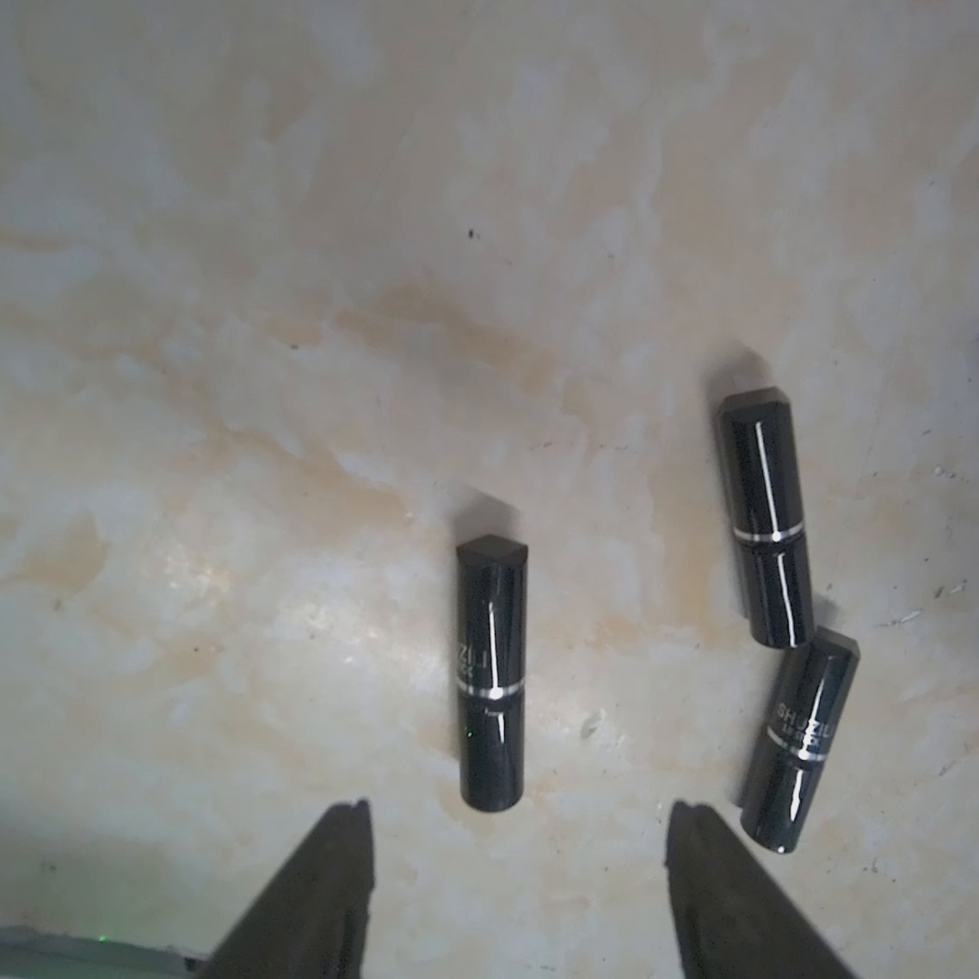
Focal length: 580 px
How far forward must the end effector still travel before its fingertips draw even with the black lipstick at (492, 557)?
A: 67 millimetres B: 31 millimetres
A: 67 millimetres
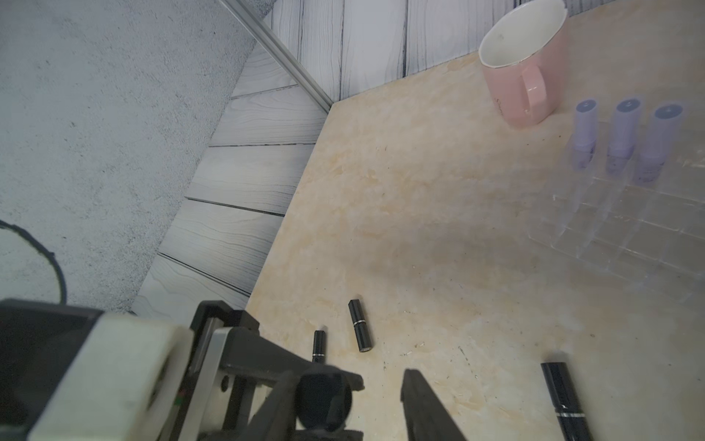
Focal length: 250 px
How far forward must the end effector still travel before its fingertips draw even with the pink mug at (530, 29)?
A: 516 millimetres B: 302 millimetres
B: 302 millimetres
